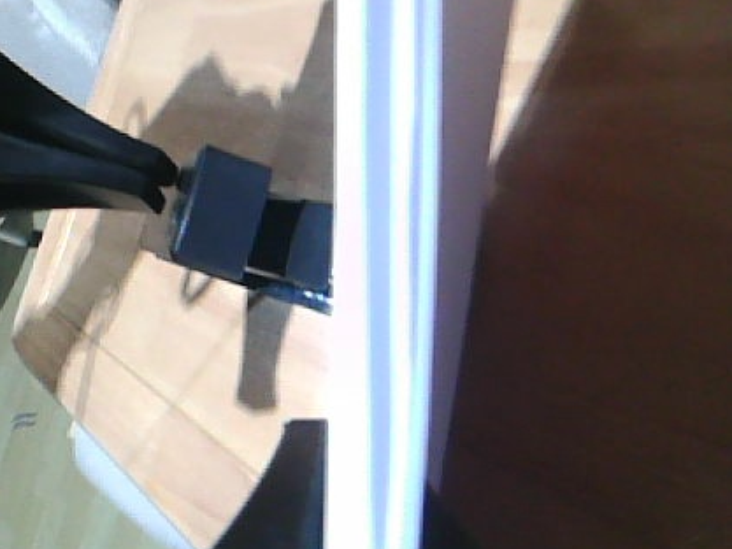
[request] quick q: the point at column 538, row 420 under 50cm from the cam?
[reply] Yes.
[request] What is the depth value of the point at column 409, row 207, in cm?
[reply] 8.2cm.
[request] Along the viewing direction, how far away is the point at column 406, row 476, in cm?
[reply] 7.2cm.
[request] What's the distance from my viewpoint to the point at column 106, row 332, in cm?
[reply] 43.5cm.
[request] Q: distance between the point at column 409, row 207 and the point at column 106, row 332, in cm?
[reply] 38.0cm.
